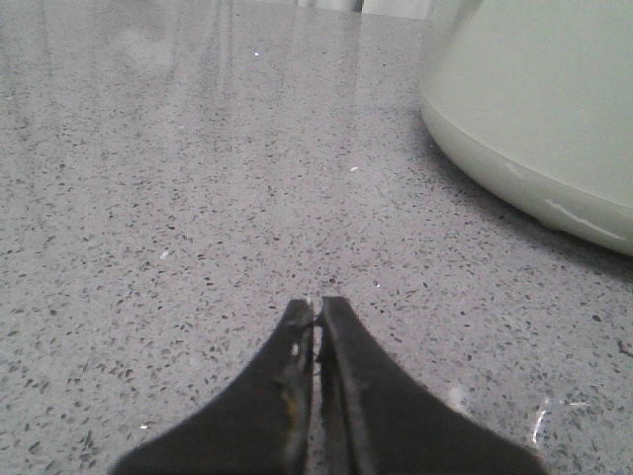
Point [143, 262] is at a depth of 0.197 metres.
The camera depth at point [60, 178] is 0.240 metres.
The depth of point [355, 149] is 0.297 metres.
